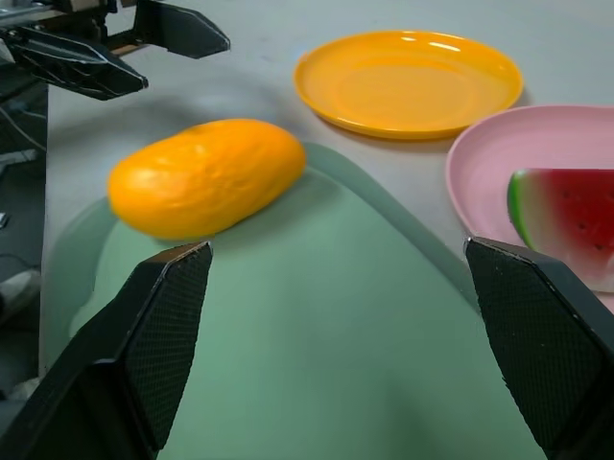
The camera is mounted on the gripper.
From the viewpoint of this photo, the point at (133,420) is 61 mm away.
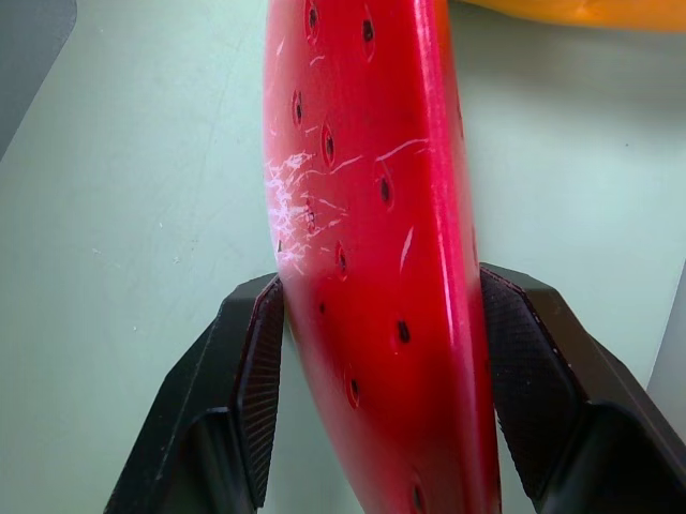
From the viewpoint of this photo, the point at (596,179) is 123 mm away.
